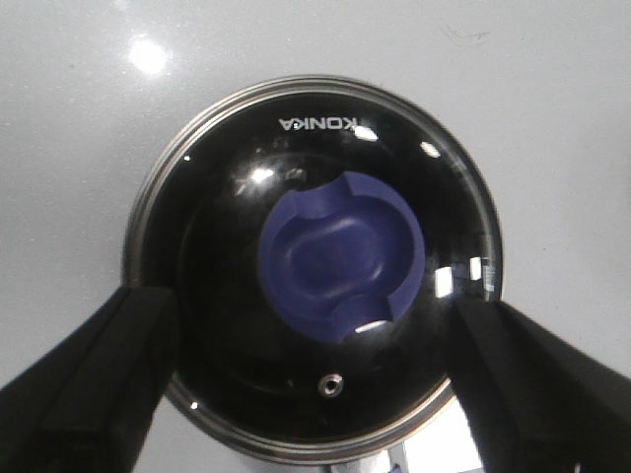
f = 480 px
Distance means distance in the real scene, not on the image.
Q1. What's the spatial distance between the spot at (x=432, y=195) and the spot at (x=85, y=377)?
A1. 17.9 centimeters

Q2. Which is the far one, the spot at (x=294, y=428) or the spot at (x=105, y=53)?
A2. the spot at (x=105, y=53)

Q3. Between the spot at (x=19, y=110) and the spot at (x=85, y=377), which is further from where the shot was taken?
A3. the spot at (x=19, y=110)

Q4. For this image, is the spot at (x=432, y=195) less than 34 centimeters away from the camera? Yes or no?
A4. yes

